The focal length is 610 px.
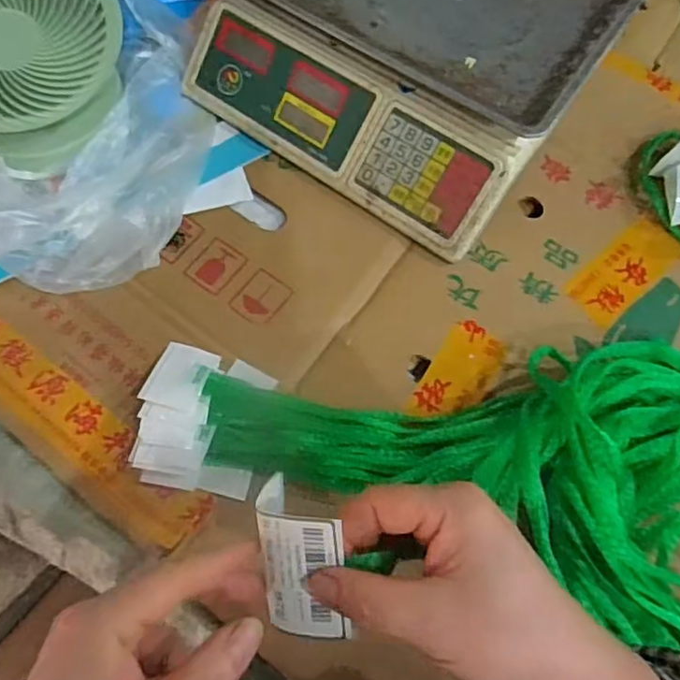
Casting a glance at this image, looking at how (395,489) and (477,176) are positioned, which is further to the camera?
(477,176)

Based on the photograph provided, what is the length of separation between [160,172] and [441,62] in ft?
0.880

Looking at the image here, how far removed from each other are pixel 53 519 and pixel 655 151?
2.024 feet

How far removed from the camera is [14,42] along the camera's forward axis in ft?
1.369

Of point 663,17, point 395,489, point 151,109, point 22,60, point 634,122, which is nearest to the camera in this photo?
point 395,489

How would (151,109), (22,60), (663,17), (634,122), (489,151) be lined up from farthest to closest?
(663,17) → (634,122) → (151,109) → (489,151) → (22,60)

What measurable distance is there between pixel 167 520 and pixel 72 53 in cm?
37.1

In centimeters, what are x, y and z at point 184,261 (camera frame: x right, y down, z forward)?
(-13.8, -7.1, 52.5)

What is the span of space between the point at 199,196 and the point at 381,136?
0.175 meters

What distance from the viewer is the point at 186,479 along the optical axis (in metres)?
0.453

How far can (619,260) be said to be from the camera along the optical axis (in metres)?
0.565

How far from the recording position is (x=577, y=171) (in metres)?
0.597

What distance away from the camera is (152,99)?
1.844 ft

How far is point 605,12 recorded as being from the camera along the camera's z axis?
530 millimetres

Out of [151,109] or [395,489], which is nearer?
[395,489]

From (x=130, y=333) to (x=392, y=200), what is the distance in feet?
0.840

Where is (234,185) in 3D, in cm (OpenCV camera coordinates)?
(-10.1, -14.7, 55.8)

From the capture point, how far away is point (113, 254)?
0.502 metres

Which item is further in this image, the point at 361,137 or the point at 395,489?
the point at 361,137

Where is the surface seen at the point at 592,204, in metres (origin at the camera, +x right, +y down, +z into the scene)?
(0.239, -0.131, 0.585)

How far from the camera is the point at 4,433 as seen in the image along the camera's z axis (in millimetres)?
464

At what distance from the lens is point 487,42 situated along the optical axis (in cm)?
51.3

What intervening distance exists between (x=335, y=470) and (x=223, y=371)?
0.117 metres
